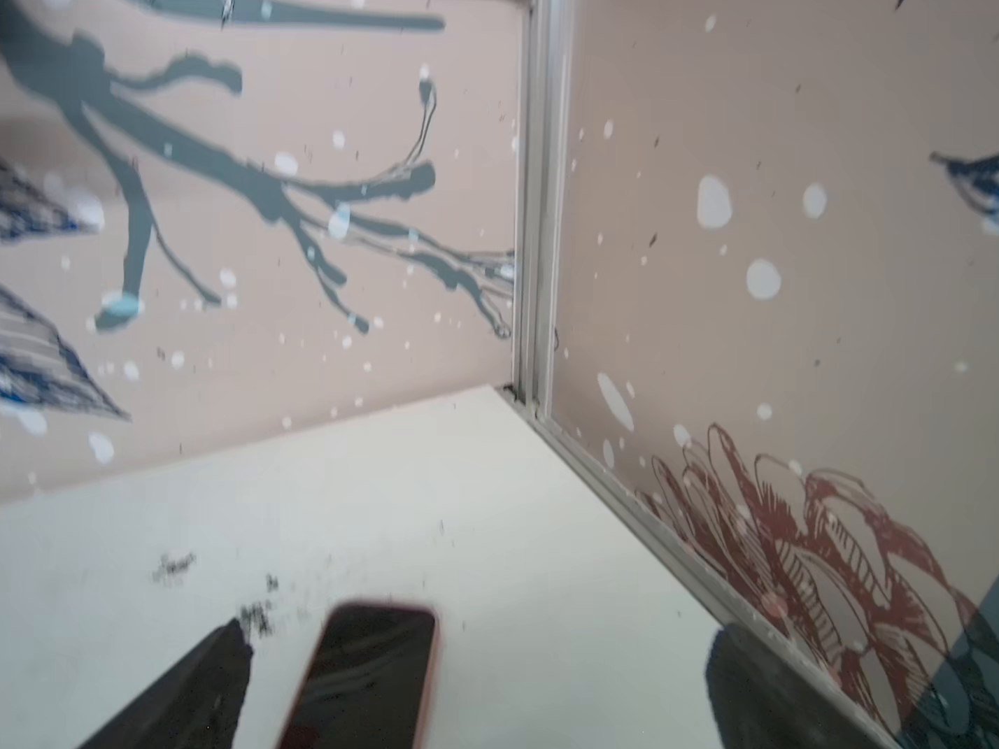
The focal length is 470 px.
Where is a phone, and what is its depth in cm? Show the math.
Position in the image: (348, 745)
Opposite edges: (296, 697), (423, 722)
Size in pixels = √((423 - 296)² + (722 - 697)²) = 129 px
Real size ≈ 7.3 cm
Distance = focal length × real size / size in pixels = 470 × 7.3 / 129 = 26.6 cm
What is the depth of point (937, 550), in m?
0.246
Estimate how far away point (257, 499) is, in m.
0.417
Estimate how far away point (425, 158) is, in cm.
47.1
